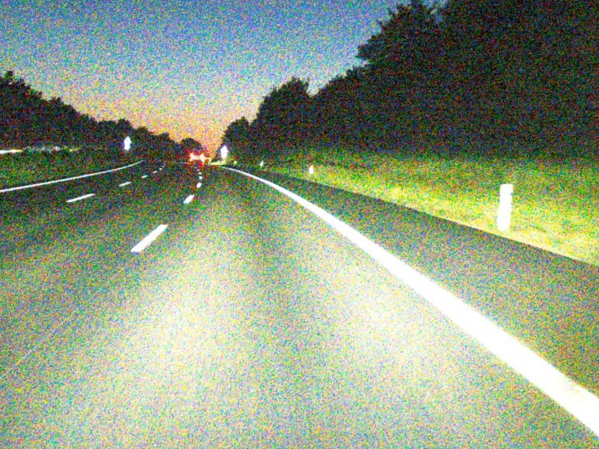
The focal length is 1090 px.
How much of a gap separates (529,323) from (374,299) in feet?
7.31

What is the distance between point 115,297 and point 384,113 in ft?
171

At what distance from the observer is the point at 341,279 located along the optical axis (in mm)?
13942

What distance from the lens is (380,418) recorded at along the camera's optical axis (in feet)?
21.5

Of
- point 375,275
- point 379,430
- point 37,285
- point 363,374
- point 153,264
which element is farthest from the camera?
point 153,264

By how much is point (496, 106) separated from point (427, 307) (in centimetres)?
2820

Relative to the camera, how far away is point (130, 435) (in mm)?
6028

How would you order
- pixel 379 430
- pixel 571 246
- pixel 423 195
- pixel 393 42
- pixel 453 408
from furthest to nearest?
pixel 393 42 > pixel 423 195 > pixel 571 246 > pixel 453 408 > pixel 379 430

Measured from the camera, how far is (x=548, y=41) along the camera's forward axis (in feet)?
121

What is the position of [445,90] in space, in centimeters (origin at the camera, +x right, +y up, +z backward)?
(691, 610, -5157)

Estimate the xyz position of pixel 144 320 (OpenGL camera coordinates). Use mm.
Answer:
(-1443, -849, -10205)

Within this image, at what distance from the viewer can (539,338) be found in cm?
937

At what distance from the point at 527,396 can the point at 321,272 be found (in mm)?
7572

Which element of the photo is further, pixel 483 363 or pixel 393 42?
pixel 393 42

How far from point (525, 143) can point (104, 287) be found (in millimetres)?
26209

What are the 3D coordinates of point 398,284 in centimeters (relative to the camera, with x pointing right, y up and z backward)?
(121, -70, -1344)

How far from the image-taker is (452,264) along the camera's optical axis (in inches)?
614

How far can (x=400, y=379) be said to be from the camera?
7.72 metres

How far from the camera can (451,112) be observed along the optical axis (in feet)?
164

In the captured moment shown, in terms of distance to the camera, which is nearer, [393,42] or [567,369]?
[567,369]

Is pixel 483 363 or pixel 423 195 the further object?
pixel 423 195

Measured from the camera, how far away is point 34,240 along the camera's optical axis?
19.4m

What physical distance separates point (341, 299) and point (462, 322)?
202 cm
